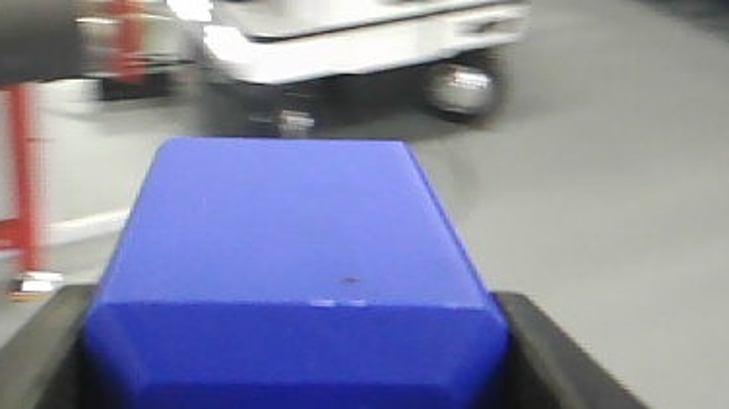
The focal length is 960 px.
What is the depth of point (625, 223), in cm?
196.8
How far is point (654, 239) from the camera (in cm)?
192.2
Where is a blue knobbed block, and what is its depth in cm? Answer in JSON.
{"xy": [295, 320], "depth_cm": 10.3}
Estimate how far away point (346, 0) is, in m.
1.97
